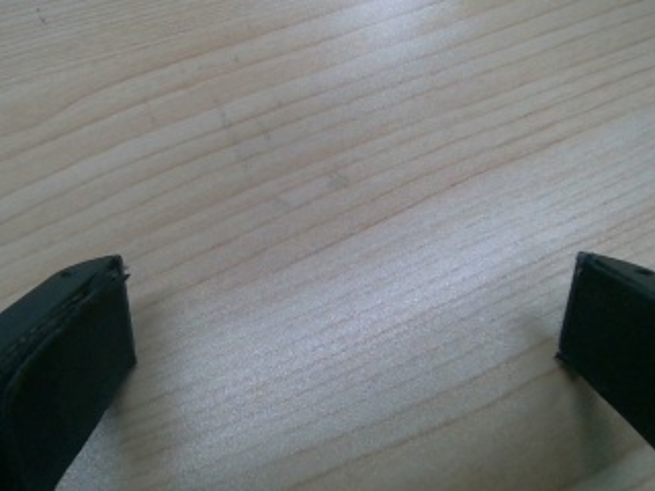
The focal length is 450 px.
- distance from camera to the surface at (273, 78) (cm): 13
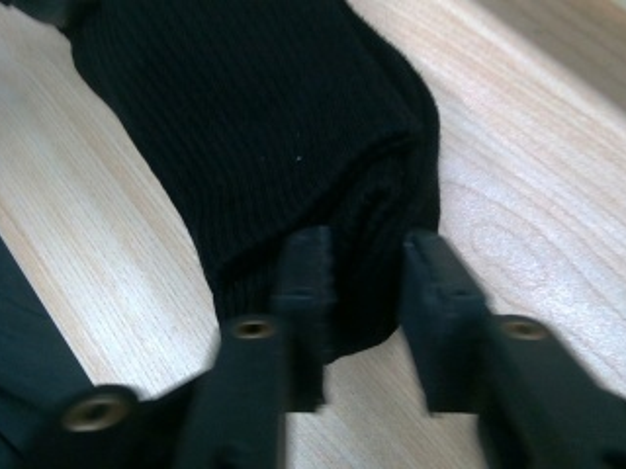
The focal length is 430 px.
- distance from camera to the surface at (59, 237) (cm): 17
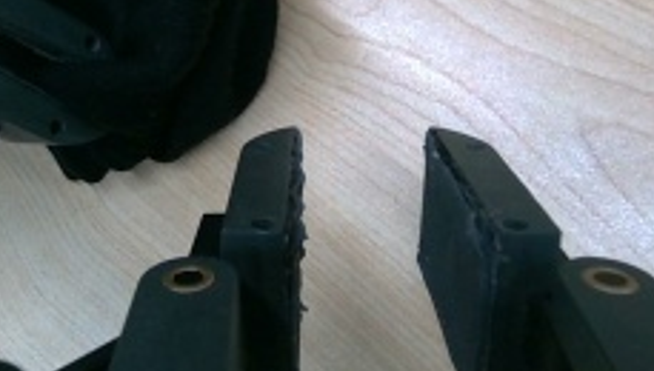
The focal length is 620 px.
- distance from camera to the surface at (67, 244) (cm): 15
